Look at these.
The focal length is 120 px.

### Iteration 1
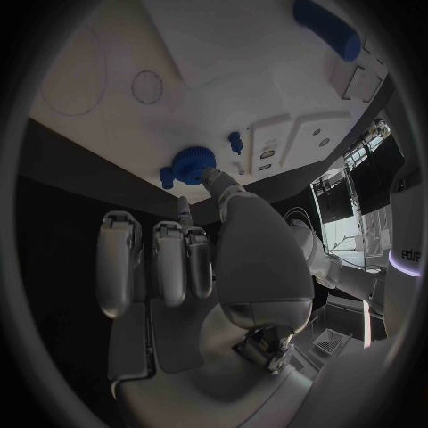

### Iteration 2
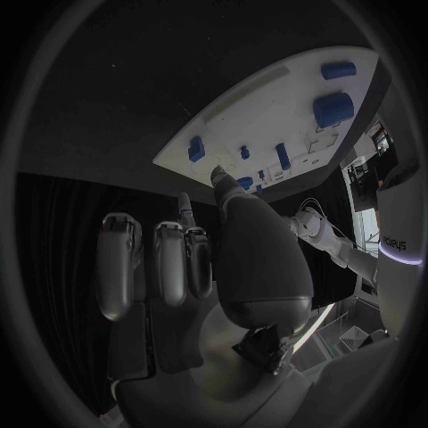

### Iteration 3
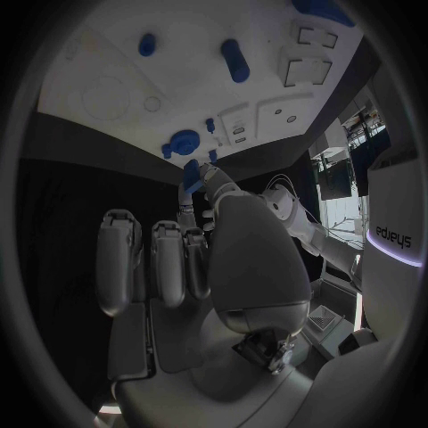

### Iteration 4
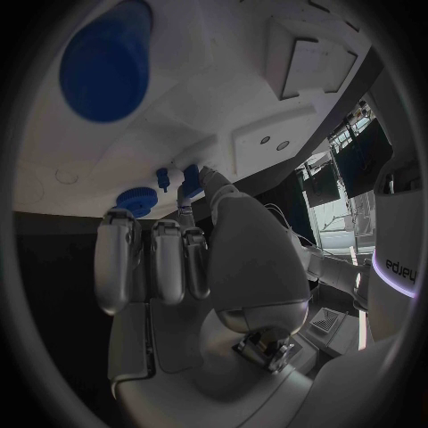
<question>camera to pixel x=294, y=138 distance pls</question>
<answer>Approximately 14.3 centimetres</answer>
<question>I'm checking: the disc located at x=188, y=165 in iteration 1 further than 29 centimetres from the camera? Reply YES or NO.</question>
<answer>NO</answer>
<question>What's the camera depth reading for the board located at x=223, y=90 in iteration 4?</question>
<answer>Approximately 6.6 centimetres</answer>
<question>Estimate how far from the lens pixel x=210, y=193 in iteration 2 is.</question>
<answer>Approximately 40.4 centimetres</answer>
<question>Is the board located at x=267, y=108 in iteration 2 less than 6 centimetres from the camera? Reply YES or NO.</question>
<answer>NO</answer>
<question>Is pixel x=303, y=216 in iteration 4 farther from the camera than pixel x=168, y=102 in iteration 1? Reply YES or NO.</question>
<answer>YES</answer>
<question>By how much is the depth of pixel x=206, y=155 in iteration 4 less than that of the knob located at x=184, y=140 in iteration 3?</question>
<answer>8.0 centimetres</answer>
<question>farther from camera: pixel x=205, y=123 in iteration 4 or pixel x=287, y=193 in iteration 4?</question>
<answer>Pixel x=287, y=193 in iteration 4</answer>
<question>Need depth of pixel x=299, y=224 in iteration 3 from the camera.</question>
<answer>Approximately 36.4 centimetres</answer>
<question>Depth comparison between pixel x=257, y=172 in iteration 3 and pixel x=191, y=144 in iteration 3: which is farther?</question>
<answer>Pixel x=257, y=172 in iteration 3</answer>
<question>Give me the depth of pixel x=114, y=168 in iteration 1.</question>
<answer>Approximately 12.1 centimetres</answer>
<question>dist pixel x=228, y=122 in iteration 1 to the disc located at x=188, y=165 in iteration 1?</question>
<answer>Approximately 6.2 centimetres</answer>
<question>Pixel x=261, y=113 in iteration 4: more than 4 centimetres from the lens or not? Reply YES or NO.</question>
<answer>YES</answer>
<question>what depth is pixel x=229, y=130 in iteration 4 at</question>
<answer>Approximately 10.9 centimetres</answer>
